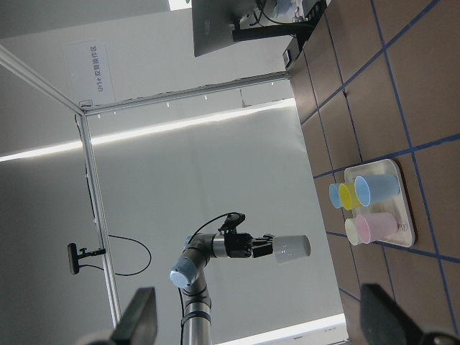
Question: What does the cup at pixel column 374, row 188 measure across, in inches? No need to be exact.
Answer: approximately 3 inches

Question: Looking at this photo, what's the depth of the cup at pixel column 374, row 188, in inches? No need to be exact.
Answer: approximately 32 inches

